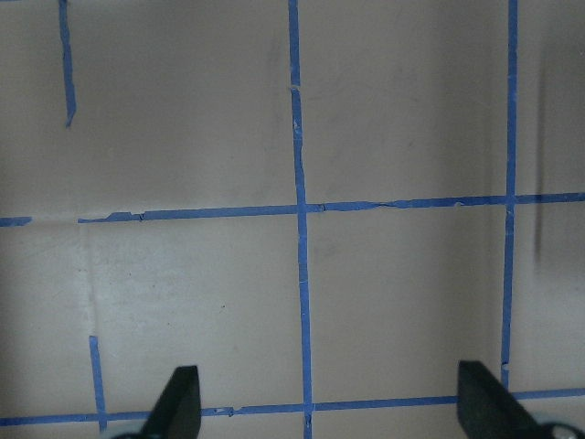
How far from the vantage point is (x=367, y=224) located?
0.481 m

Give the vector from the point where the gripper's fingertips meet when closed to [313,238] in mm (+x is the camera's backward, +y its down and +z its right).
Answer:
(-322, -35, 8)

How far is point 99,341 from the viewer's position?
1.612ft

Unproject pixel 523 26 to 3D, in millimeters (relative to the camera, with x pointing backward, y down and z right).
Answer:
(-456, -206, 245)

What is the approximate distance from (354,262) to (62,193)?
0.336m

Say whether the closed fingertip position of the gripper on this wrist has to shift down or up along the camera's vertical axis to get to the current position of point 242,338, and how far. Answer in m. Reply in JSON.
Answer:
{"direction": "down", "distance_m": 0.083}

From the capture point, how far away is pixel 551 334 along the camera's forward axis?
504 millimetres

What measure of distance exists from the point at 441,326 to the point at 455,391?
8.6cm

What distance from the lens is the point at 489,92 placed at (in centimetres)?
46.4

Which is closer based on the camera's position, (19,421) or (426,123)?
(426,123)

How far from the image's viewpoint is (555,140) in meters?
0.473

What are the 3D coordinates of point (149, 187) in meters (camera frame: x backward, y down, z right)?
(-0.469, -0.032, -0.165)

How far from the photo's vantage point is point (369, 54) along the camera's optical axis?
1.496 feet

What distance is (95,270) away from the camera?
480mm

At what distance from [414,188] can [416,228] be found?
0.045 m

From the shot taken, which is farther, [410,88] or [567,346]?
[567,346]

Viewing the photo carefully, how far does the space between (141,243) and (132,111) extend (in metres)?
0.146

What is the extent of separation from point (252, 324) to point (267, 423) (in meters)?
0.127

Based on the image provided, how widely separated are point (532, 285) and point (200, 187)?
401mm

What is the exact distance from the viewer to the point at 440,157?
472mm

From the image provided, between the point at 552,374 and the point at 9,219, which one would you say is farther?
the point at 552,374

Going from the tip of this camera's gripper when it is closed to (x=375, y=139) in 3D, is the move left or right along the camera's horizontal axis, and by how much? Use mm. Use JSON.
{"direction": "right", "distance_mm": 75}

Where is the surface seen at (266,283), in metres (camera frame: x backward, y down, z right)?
(-0.487, 0.077, -0.036)

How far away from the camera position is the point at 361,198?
0.477m

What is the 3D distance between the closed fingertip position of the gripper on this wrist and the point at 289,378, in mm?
368
